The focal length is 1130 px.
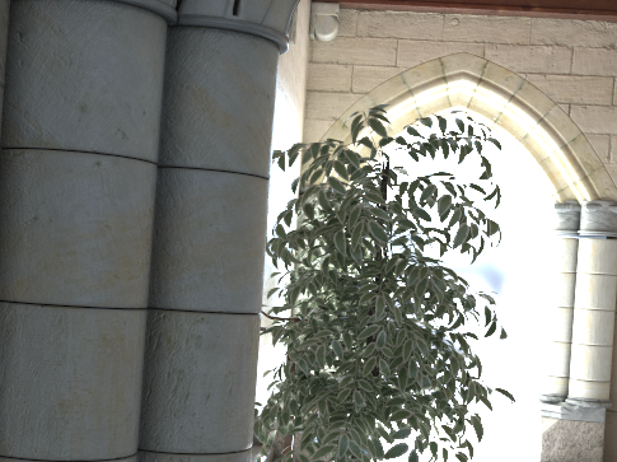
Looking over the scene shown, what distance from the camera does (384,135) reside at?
9.56ft

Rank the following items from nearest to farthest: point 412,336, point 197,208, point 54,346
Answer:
point 54,346, point 197,208, point 412,336

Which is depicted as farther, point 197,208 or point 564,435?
point 564,435

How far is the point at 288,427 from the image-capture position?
10.7 ft

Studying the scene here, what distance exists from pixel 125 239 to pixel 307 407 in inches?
57.7

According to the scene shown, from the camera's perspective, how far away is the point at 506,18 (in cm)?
749

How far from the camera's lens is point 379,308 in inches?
113

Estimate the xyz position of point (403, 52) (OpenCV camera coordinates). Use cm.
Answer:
(63, -118, 752)

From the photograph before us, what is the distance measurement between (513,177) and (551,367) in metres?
2.23

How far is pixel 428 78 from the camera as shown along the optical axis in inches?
295

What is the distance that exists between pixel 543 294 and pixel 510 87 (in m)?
2.37

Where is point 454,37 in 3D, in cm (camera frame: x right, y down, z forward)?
(96, -127, 750)

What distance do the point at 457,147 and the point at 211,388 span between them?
1436mm

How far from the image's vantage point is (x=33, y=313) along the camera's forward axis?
5.49 feet

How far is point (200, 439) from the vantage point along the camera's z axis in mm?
1823

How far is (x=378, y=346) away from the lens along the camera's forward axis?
2922 millimetres

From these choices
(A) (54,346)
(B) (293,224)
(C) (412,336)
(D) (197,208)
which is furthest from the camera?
(B) (293,224)

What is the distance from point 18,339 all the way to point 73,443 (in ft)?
0.58

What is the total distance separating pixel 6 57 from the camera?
1.73 metres

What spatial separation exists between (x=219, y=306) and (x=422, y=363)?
142cm

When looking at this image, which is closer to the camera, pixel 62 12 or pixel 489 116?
pixel 62 12

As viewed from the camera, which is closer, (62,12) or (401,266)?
(62,12)

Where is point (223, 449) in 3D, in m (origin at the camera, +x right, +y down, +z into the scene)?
(-0.14, 0.36, 1.85)
